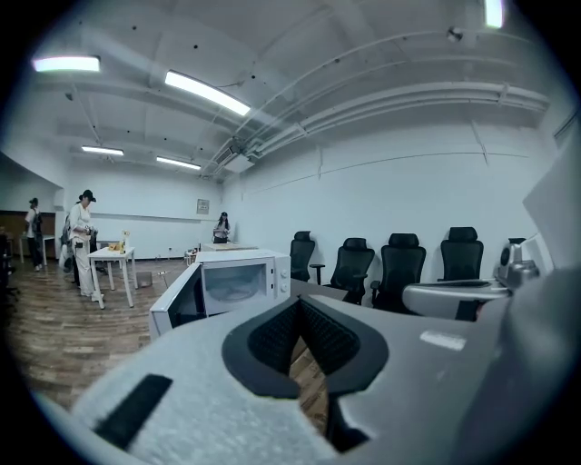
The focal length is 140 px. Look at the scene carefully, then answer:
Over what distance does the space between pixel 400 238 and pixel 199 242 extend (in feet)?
17.79

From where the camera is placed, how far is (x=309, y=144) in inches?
96.36

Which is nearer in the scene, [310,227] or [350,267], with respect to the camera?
[350,267]

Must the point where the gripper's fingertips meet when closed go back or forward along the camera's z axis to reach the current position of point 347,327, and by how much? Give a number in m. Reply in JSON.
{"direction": "back", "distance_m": 0.053}

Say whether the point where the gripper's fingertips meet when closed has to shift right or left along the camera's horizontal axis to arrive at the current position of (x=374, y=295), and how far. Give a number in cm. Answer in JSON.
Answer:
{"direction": "right", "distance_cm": 84.8}

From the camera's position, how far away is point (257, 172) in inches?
135.62

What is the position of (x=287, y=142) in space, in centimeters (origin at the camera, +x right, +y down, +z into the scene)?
(-10.6, -161.5, 224.2)

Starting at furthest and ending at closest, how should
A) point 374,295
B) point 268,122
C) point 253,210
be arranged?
point 253,210, point 268,122, point 374,295

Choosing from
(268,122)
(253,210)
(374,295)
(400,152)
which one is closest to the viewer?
(374,295)

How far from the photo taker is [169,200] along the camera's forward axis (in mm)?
3469

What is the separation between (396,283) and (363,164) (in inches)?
65.79

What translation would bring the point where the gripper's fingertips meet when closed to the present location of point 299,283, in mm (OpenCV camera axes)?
(36, 340, 866)

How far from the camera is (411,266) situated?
1.24m

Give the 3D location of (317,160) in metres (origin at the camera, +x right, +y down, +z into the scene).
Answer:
(0.438, -1.283, 2.315)

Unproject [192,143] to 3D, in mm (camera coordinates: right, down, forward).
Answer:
(-2646, -2321, 2777)

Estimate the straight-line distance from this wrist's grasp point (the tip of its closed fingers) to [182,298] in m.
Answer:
0.29

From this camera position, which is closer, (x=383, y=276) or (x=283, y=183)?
(x=383, y=276)

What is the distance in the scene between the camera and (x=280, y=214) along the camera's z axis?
9.177ft

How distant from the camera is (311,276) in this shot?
217.1 centimetres

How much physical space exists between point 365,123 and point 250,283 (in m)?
2.69

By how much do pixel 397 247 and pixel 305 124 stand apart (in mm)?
2130

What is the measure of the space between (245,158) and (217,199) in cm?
254.8

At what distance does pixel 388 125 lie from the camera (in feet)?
4.87

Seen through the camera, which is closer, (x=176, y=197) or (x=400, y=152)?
(x=400, y=152)

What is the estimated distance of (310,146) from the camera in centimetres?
243.6

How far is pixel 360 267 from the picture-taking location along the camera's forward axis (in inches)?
63.06

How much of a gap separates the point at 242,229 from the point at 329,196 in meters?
2.56
